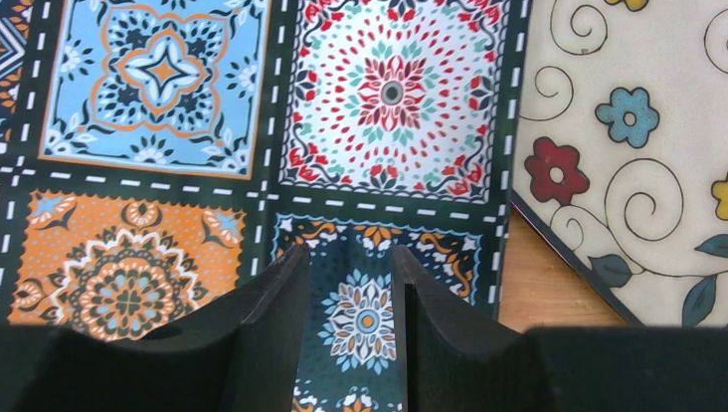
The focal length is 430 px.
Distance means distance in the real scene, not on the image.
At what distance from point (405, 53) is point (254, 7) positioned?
82 mm

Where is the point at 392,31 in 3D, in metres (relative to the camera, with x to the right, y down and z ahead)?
(0.015, -0.090, 0.220)

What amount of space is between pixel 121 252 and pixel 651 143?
0.943ft

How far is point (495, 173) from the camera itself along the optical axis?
0.21 meters

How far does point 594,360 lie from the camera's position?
32mm

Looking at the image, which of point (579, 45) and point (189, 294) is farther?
point (579, 45)

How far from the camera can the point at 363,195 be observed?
8.53 inches

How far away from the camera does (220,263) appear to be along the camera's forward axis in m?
0.21

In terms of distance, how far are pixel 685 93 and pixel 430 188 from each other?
16.3 cm

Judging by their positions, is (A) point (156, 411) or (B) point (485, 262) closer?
(A) point (156, 411)

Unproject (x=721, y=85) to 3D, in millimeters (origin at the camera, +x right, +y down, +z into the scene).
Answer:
(207, -70, 243)

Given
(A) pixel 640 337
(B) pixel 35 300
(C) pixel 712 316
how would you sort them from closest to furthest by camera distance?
(A) pixel 640 337 < (B) pixel 35 300 < (C) pixel 712 316

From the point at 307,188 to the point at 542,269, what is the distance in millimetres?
135

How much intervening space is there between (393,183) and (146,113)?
0.13 meters

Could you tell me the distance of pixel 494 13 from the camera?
0.708ft

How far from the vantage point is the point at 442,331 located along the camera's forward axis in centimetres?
7.5

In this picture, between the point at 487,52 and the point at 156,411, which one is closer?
the point at 156,411

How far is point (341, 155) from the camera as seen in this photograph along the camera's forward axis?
21.8 cm

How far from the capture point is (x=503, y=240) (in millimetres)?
215

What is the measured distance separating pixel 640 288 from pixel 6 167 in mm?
328

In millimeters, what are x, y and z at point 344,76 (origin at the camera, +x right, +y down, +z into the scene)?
(-10, -67, 220)

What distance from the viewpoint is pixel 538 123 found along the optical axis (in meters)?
0.23

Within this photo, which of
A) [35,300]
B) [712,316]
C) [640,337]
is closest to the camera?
[640,337]
